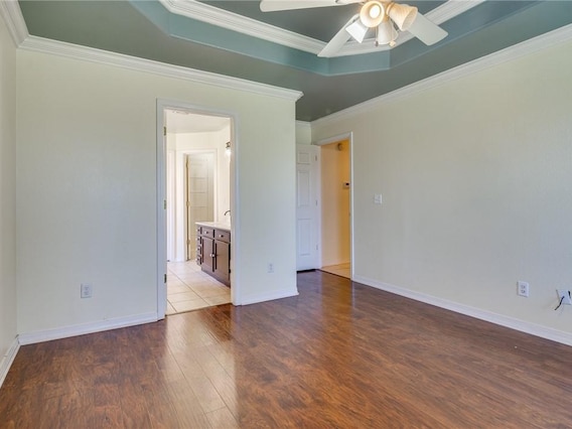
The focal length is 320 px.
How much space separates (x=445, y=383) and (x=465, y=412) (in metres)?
0.28

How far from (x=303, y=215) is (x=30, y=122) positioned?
355 centimetres

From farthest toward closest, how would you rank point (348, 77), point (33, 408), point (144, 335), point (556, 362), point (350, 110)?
point (350, 110), point (348, 77), point (144, 335), point (556, 362), point (33, 408)

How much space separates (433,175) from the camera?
351 centimetres

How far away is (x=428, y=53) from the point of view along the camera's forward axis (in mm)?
2886

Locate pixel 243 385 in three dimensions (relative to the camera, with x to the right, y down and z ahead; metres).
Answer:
(-0.26, 1.06, 2.01)

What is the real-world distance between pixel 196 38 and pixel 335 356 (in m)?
2.74

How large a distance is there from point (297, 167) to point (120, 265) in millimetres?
3004

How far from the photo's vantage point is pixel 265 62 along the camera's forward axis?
3067 mm

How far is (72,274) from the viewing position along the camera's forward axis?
276 cm

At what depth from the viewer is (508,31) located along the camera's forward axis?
2511 millimetres

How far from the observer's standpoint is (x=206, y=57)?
9.67 ft

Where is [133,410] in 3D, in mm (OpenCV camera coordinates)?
(-832, 1070, 1776)

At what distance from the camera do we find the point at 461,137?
323 cm

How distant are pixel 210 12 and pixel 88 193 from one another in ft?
6.04

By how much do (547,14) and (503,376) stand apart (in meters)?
2.53

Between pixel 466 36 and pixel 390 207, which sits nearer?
pixel 466 36

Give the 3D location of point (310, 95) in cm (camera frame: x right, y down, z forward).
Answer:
(31, -148, 400)

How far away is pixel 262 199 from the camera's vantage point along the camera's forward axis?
3.72m

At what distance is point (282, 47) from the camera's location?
122 inches

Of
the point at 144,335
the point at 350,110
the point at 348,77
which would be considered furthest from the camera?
the point at 350,110

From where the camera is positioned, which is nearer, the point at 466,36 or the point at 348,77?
the point at 466,36
